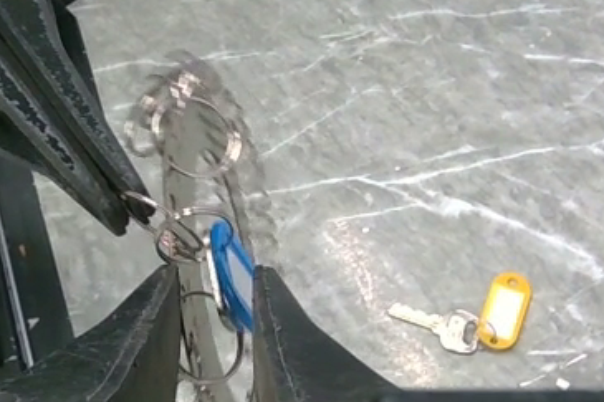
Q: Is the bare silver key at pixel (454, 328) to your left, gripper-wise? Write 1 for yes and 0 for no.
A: 0
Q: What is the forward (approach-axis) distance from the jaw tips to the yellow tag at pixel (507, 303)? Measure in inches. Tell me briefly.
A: Around 4.5 inches forward.
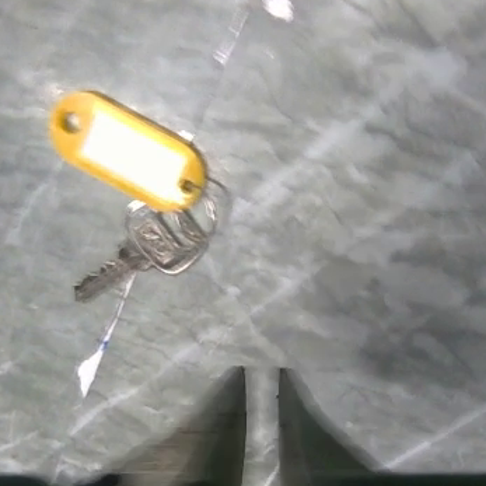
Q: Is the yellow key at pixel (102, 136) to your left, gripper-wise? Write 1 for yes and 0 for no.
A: 1
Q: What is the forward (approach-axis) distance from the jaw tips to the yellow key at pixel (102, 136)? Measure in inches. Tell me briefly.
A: Around 2.5 inches forward.
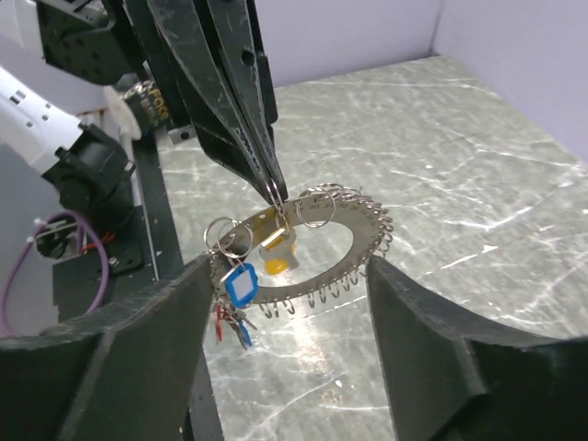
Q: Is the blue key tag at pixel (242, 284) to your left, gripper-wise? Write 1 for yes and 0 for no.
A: 1
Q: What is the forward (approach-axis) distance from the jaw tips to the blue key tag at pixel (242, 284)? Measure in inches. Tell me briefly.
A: Around 1.0 inches forward.
